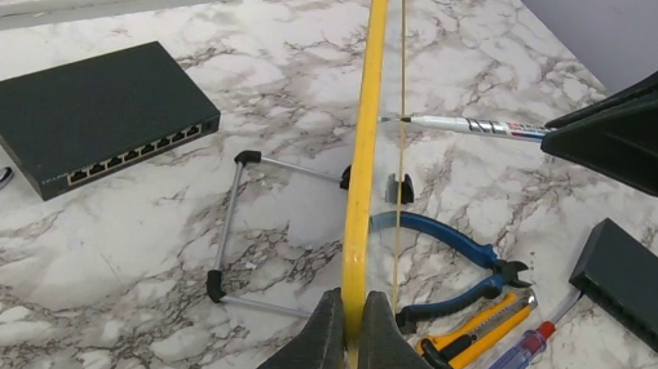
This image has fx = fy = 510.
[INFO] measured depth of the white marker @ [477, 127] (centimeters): 33
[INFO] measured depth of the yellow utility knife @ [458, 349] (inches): 17
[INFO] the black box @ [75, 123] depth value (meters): 0.40
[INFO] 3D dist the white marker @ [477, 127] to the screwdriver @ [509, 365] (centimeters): 22
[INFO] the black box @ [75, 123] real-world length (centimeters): 16
